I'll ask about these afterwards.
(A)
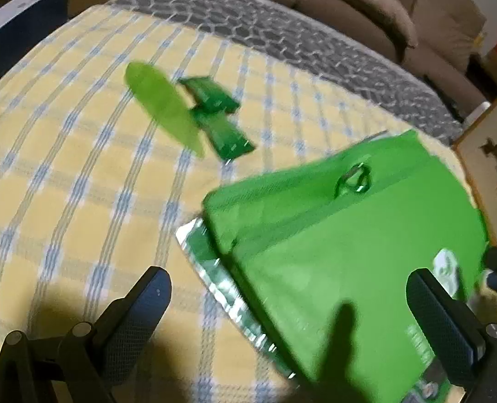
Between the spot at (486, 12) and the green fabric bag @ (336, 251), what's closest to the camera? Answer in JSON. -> {"estimate": "green fabric bag @ (336, 251)"}
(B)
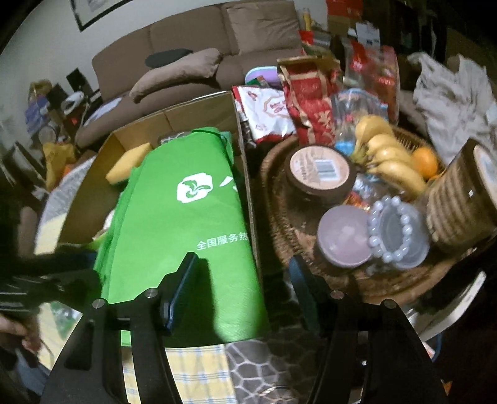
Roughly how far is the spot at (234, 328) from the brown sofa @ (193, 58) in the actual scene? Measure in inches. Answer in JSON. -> {"estimate_in": 45.2}
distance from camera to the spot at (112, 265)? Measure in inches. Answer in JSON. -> {"estimate_in": 5.3}
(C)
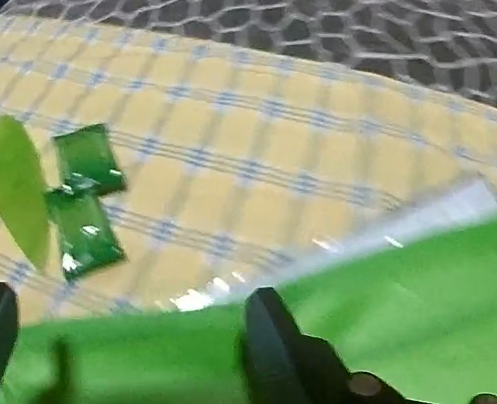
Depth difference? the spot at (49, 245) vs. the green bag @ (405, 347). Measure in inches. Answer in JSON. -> {"estimate_in": 2.1}
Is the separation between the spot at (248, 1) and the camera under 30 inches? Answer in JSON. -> {"estimate": true}
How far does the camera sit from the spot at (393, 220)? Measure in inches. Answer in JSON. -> {"estimate_in": 8.3}
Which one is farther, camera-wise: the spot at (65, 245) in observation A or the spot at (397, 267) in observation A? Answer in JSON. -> {"estimate": "spot at (397, 267) in observation A"}
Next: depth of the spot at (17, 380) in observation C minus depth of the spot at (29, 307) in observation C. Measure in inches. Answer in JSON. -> {"estimate_in": -1.5}
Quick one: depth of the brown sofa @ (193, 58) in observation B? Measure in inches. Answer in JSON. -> {"estimate_in": 31.2}
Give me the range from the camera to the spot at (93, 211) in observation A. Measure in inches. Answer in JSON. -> {"estimate_in": 5.5}
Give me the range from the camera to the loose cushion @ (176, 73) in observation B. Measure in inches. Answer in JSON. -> {"estimate_in": 30.5}
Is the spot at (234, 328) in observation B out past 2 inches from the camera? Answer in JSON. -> {"estimate": true}
